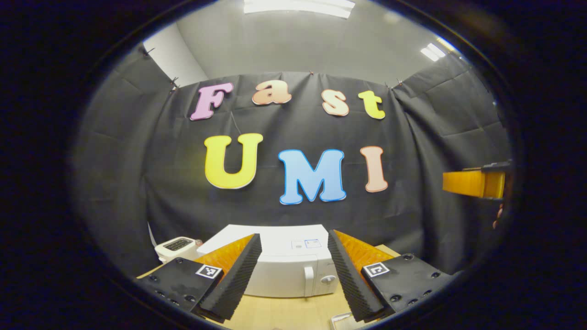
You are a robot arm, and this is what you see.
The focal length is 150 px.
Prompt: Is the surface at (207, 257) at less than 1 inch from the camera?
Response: Nope.

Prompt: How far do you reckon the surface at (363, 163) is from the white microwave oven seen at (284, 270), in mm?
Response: 758

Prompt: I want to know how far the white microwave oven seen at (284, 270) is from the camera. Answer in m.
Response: 0.327

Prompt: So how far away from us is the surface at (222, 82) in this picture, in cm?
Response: 85.2

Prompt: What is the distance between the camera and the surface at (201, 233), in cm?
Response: 63.6

